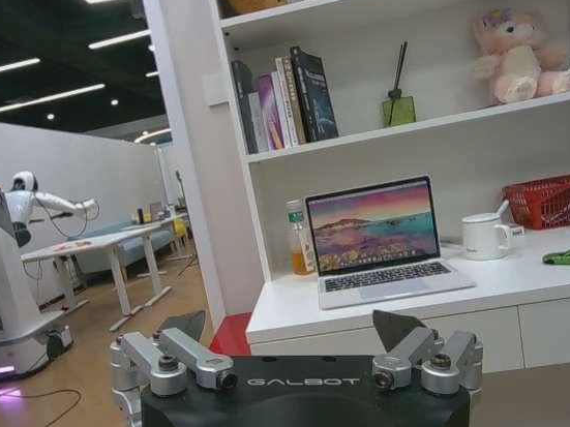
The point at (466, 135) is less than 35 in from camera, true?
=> no
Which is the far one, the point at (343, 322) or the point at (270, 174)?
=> the point at (270, 174)
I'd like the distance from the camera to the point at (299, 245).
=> roughly 42.2 in
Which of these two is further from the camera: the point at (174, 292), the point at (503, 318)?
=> the point at (174, 292)
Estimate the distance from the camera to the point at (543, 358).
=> roughly 28.5 in
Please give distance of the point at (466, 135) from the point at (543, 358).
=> roughly 27.8 in
